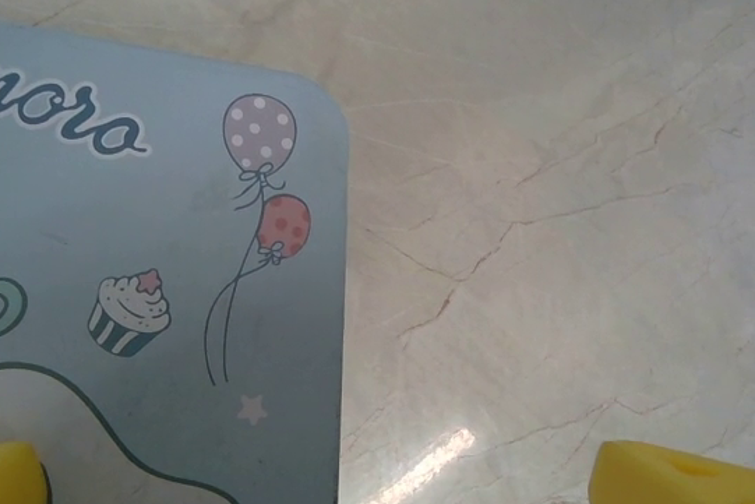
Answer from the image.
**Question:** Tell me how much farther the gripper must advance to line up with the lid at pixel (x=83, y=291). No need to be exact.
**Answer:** 2 centimeters.

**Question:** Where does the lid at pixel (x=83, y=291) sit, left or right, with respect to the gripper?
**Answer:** Left.

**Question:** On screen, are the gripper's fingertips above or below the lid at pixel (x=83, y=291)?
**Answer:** Below.

